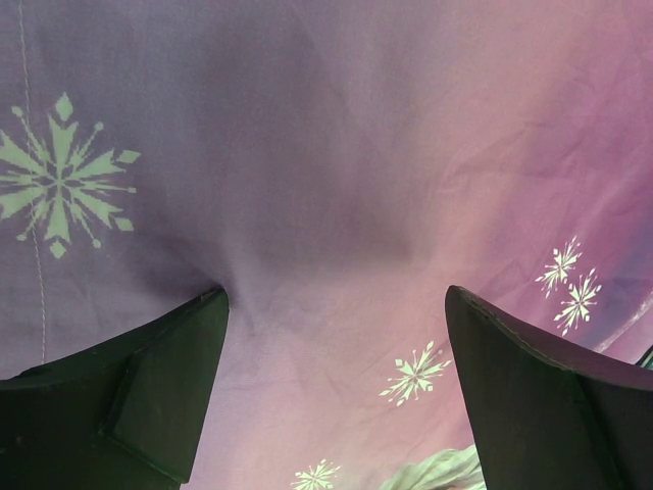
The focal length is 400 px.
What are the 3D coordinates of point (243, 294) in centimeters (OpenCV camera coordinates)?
(-3.5, 1.9, 15.7)

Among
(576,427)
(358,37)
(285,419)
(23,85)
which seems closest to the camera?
(576,427)

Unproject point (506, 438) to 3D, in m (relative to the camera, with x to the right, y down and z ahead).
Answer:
(0.042, 0.047, 0.095)

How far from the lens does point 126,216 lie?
126mm

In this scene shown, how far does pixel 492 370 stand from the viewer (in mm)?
104

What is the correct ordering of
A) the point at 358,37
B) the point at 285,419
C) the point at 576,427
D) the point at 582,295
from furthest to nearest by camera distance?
the point at 582,295
the point at 285,419
the point at 358,37
the point at 576,427

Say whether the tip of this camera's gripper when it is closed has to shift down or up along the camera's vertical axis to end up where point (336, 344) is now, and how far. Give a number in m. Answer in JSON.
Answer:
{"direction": "down", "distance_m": 0.028}

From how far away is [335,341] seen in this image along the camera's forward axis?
189 millimetres

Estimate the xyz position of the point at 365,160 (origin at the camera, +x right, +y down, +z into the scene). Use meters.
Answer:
(0.013, -0.031, 0.148)

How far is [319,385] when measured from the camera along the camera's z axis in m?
0.201

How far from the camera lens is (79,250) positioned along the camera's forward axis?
12.6 centimetres

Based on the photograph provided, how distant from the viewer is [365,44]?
0.415ft

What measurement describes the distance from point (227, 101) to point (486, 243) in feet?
0.447

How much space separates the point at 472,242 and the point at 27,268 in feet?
0.576

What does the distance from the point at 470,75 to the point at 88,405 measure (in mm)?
151

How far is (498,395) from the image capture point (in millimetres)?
100

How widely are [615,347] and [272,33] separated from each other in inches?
13.65

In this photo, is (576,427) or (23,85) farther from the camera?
(23,85)

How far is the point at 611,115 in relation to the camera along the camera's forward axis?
0.599 ft

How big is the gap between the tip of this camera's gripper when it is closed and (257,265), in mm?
32

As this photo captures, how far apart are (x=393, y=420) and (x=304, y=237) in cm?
15.0

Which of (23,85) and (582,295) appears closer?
(23,85)

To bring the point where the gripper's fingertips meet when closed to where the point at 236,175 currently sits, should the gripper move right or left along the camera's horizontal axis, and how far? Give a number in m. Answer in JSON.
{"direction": "left", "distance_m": 0.033}

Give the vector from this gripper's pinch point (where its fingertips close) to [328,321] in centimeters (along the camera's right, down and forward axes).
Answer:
(-0.3, 1.5, 3.1)

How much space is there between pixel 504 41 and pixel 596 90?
0.195 ft

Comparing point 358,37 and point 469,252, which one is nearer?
point 358,37

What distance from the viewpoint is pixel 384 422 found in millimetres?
241
